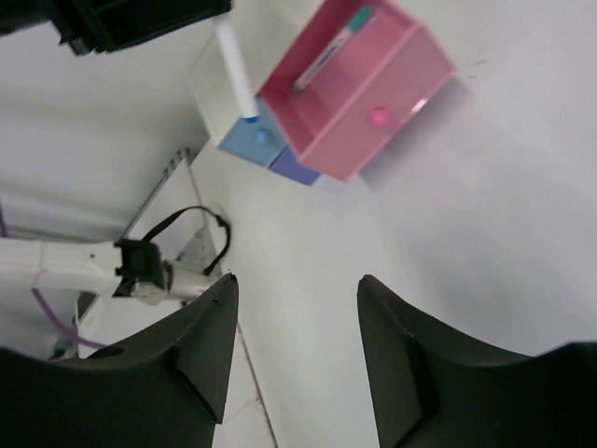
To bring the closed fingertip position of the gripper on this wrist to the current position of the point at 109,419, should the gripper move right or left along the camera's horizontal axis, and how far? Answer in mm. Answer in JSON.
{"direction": "left", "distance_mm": 26}

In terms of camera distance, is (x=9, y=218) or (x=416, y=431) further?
(x=9, y=218)

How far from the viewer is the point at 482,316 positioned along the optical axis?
345mm

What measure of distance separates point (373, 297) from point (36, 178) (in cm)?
90.2

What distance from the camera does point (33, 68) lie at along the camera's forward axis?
62.1 cm

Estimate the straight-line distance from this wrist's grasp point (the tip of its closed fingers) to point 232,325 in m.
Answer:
0.032

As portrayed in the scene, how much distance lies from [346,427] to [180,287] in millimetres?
335

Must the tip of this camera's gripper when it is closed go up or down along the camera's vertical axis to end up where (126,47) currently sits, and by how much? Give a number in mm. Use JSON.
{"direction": "up", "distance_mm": 141}

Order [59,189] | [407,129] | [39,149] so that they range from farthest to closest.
[59,189]
[39,149]
[407,129]

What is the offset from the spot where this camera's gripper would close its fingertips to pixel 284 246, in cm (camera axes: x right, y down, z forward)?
(-2.9, 0.6, 39.7)

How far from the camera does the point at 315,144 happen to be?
0.328m

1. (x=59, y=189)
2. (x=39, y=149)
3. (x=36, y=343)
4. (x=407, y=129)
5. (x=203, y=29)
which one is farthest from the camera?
(x=36, y=343)

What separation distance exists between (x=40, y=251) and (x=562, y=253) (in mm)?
580

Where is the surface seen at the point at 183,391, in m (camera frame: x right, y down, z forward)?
(-0.026, 0.034, 0.077)

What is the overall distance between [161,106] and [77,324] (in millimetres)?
662

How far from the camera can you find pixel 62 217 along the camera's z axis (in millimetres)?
878

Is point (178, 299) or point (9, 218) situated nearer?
point (178, 299)

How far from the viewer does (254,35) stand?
0.420m

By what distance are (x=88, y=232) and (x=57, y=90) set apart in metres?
0.404

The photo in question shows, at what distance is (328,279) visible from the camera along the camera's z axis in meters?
0.477

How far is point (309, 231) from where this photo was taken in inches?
20.39

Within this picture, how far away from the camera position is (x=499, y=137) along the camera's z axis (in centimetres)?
36.9

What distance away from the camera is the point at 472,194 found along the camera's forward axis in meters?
0.375

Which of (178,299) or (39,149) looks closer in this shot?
(178,299)

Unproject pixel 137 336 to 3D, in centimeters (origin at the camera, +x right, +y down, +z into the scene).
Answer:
(-4.0, 2.6, 8.6)

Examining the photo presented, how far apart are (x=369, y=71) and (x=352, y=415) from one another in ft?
1.254

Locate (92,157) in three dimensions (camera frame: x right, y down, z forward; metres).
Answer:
(-0.459, -0.154, 0.786)
